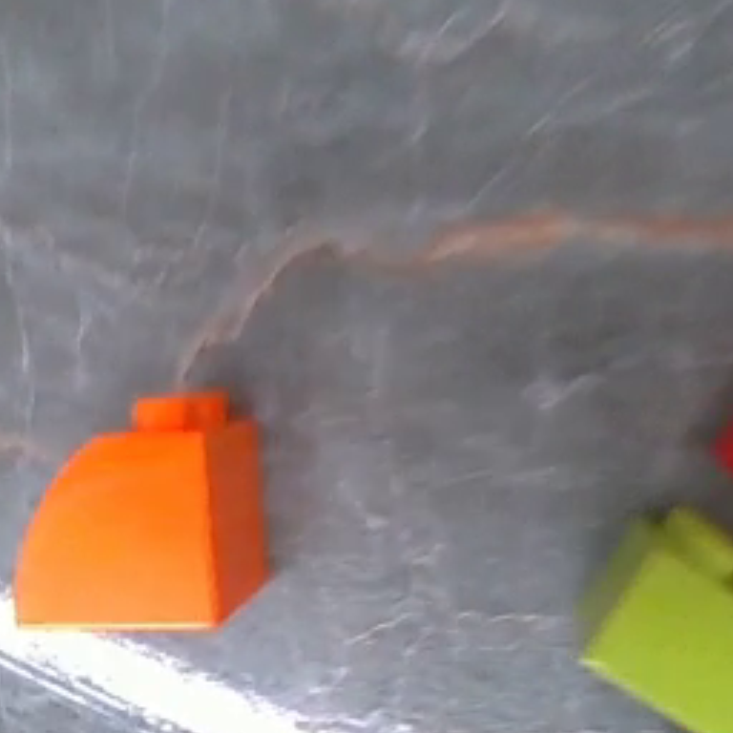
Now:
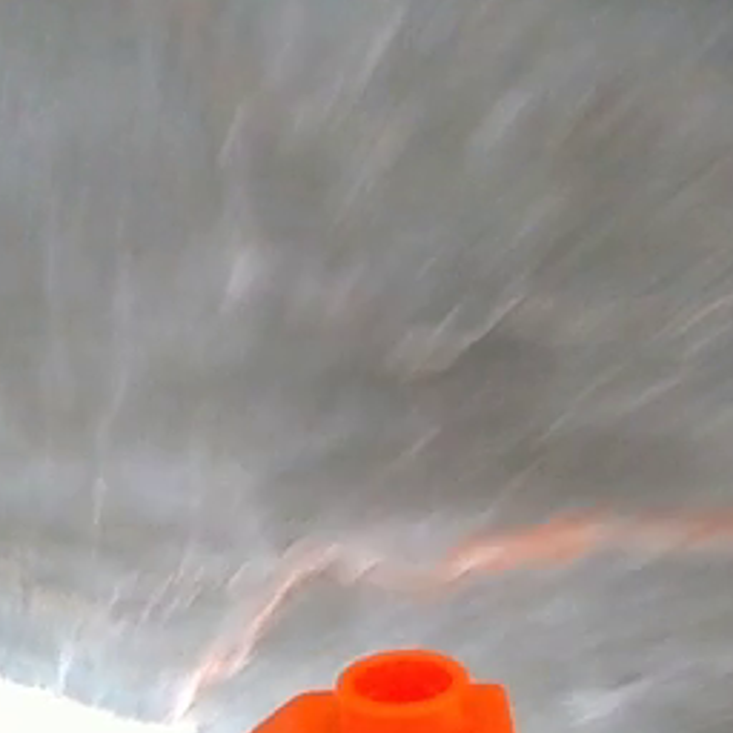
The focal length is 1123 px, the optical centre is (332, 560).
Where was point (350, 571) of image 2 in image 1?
[344, 251]
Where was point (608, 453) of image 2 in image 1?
[584, 154]
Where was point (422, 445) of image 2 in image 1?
[417, 136]
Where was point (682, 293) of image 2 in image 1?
[663, 6]
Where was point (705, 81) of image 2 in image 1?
out of view
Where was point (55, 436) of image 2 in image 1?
[97, 110]
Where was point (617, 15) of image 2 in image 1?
out of view
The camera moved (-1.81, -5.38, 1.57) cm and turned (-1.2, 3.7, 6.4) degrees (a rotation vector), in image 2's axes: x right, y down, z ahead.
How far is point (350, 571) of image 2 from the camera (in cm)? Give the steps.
Match in image 1: (344, 251)
Lens distortion: small
With the camera's turn undone = (344, 251) rotated by (1.2, -3.7, -6.4) degrees = (235, 229)
Disparity in y = 229 - 571 = -342 px
Pixels from centre = 229 - 560 = -331 px
Depth = (focal length × move down - pixels from centre × move ahead) / disparity = (1123 × (-5.38) - (-331) × 1.57) / (-342) = (-6041.74 - (-519.67)) / (-342) = -5522.07 / (-342) = 16.1 cm
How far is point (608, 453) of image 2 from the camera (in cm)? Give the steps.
Match in image 1: (584, 154)
Lens distortion: small
With the camera's turn undone = (584, 154) rotated by (1.2, -3.7, -6.4) degrees = (463, 110)
Disparity in y = 110 - 453 = -343 px
Pixels from centre = 110 - 560 = -450 px
Depth = (focal length × move down - pixels from centre × move ahead) / disparity = (1123 × (-5.38) - (-450) × 1.57) / (-343) = (-6041.74 - (-706.5)) / (-343) = -5335.24 / (-343) = 15.6 cm
